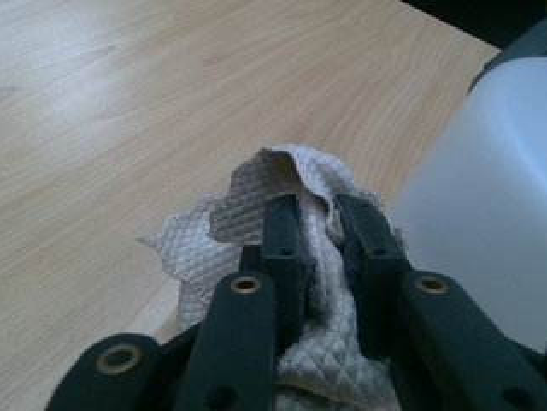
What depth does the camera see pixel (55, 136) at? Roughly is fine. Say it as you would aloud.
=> Eight inches.
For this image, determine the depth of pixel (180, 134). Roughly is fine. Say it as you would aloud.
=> Nine inches.
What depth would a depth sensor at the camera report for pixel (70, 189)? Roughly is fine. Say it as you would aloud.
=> Seven inches.
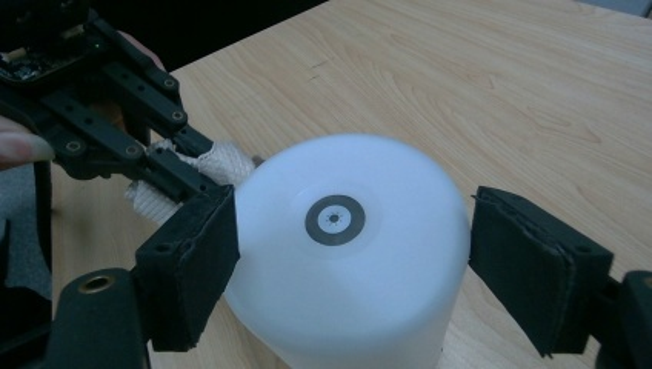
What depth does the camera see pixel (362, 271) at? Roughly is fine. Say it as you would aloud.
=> Four inches.
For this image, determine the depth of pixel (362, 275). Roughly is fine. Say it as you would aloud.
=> Four inches.
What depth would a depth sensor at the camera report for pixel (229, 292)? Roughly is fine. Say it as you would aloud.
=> Four inches.
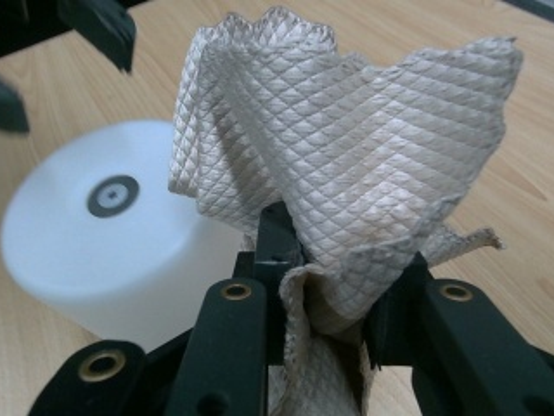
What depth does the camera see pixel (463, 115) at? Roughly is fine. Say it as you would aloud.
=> Two inches.
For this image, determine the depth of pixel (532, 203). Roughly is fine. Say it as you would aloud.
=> Ten inches.
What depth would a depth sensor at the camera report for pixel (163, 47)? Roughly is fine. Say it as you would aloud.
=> Seventeen inches.
